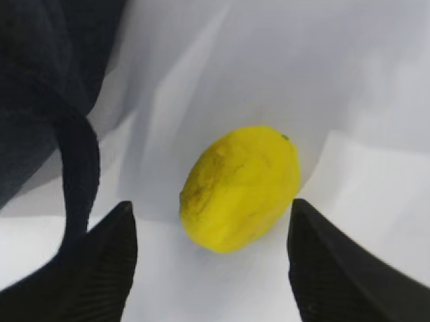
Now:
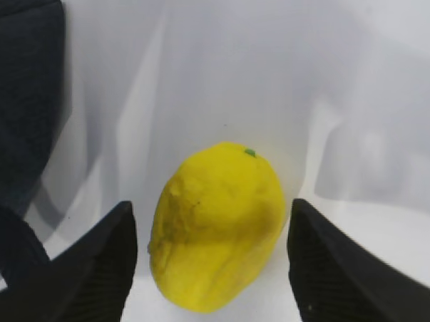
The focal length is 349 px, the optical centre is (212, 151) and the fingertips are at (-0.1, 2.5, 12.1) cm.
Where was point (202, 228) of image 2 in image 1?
[240, 185]
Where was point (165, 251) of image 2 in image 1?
[202, 198]
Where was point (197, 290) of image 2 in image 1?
[223, 232]
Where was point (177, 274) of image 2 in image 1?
[209, 217]
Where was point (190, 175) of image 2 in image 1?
[237, 143]
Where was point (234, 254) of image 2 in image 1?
[260, 211]
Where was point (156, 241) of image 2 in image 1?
[193, 189]
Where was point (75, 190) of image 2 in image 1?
[103, 134]
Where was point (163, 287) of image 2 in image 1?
[193, 226]
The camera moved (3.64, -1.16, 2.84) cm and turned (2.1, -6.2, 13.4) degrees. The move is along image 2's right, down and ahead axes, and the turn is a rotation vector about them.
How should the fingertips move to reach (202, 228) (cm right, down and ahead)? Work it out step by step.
Match in image 1: (240, 185)
Lens distortion: small
Without the rotation = (240, 185) rotated by (-2.1, 6.2, -13.4) degrees = (287, 186)
Parallax in x = 287 - 202 = 85 px
Pixels from centre = 287 - 212 = 75 px
Depth = (focal length * move right - pixels from centre * move ahead) / parallax = (349 * 3.64 - 75 * 2.84) / 85 = (1270.36 - 213) / 85 = 1057.36 / 85 = 12.4 cm
Right of the camera = (x - centre x) * depth / focal length = (202 - 212) * 12.4 / 349 = -0.4 cm
Down from the camera = (y - centre y) * depth / focal length = (228 - 151) * 12.4 / 349 = 2.7 cm
From the fingertips = (right, down, depth) - fingertips = (-0.4, 2.7, 12.4) - (-0.1, 2.5, 12.1) = (-0.3, 0.2, 0.3) cm
Between the fingers? yes
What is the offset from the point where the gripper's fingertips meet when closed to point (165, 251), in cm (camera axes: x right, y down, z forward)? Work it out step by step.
Match in image 1: (202, 198)
Lens distortion: small
Without the rotation = (202, 198) rotated by (-2.1, 6.2, -13.4) degrees = (252, 208)
Parallax in x = 252 - 165 = 87 px
Pixels from centre = 252 - 212 = 40 px
Depth = (focal length * move right - pixels from centre * move ahead) / parallax = (349 * 3.64 - 40 * 2.84) / 87 = (1270.36 - 113.6) / 87 = 1156.76 / 87 = 13.3 cm
Right of the camera = (x - centre x) * depth / focal length = (165 - 212) * 13.3 / 349 = -1.8 cm
Down from the camera = (y - centre y) * depth / focal length = (251 - 151) * 13.3 / 349 = 3.8 cm
From the fingertips = (right, down, depth) - fingertips = (-1.8, 3.8, 13.3) - (-0.1, 2.5, 12.1) = (-1.7, 1.3, 1.2) cm
Between the fingers? maybe
